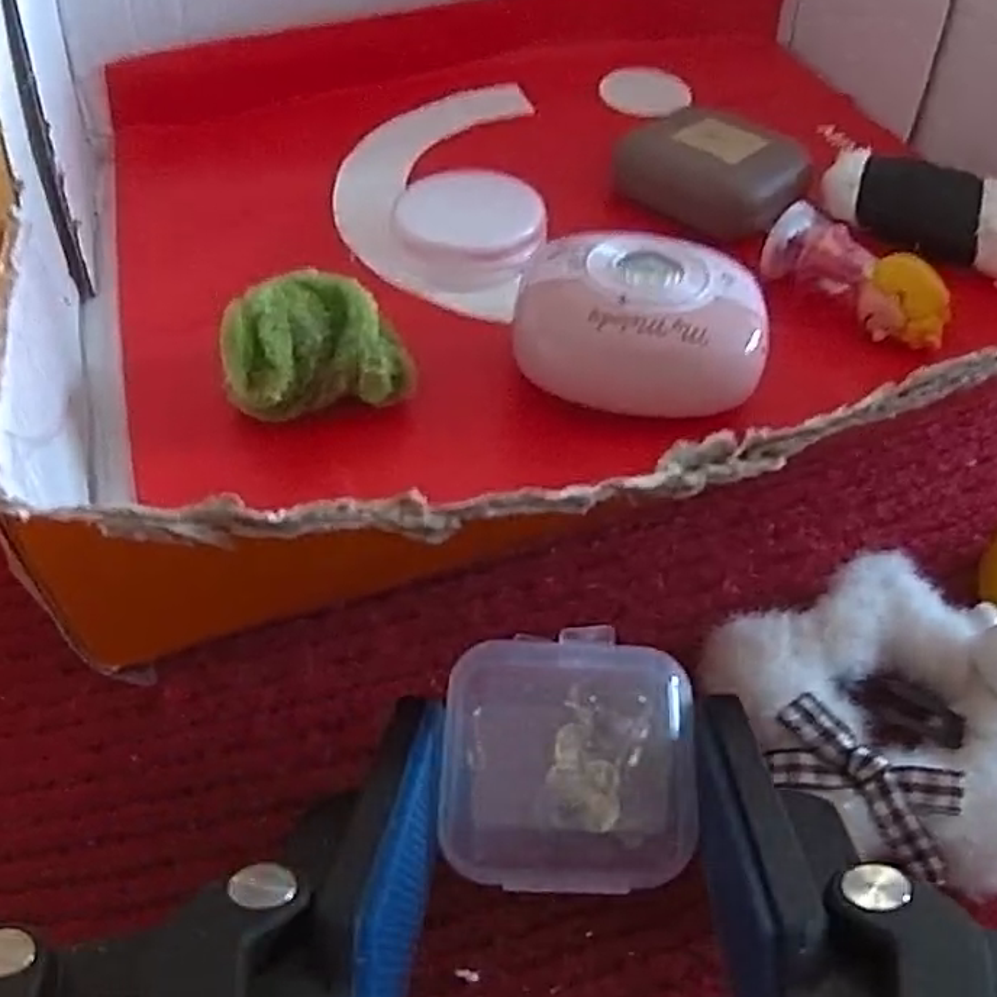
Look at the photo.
Viewed from the camera, which direction does the green fuzzy ball at <303, 338> move if it trades places with the black-and-white plush roll at <947, 213>: right or left?
[A] left [B] right
[B]
If a reach ended at the green fuzzy ball at <303, 338> instead of the black-and-white plush roll at <947, 213>, which way must the arm go to fix it, left or right?
[A] right [B] left
[A]
